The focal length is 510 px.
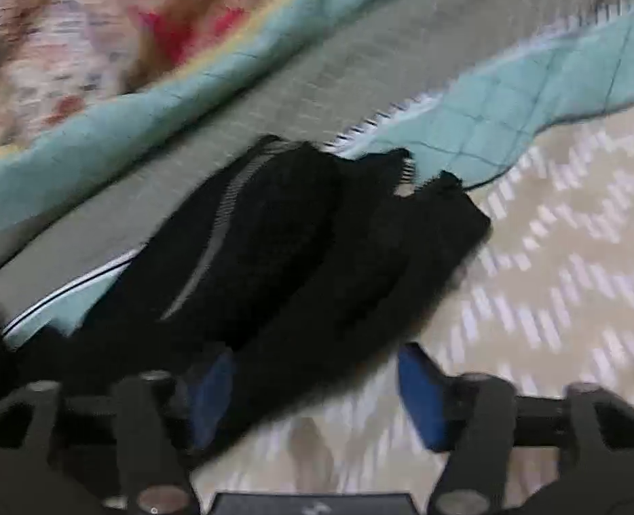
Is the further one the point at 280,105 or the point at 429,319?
the point at 280,105

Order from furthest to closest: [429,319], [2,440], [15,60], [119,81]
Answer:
[15,60]
[119,81]
[429,319]
[2,440]

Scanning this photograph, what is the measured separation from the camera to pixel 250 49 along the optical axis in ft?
1.38

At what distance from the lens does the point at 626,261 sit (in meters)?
0.14

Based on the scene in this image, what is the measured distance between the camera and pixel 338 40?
0.37m

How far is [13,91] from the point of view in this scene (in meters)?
0.53

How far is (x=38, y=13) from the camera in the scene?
2.218 feet

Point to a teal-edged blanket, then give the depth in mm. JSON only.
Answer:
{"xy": [629, 43], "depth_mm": 199}

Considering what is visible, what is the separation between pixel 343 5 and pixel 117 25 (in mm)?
236

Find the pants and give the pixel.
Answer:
[296,260]

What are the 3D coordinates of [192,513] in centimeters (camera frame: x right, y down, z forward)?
(-1.5, 3.2, 5.6)

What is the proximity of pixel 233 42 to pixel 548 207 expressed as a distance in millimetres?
349

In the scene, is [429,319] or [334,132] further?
[334,132]

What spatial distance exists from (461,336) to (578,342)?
0.133 ft

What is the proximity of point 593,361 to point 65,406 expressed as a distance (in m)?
0.14

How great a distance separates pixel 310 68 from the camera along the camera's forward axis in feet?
1.19

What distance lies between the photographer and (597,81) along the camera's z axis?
201mm

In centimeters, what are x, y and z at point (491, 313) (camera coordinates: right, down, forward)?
(5.8, 1.9, 16.3)

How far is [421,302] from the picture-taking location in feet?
0.58
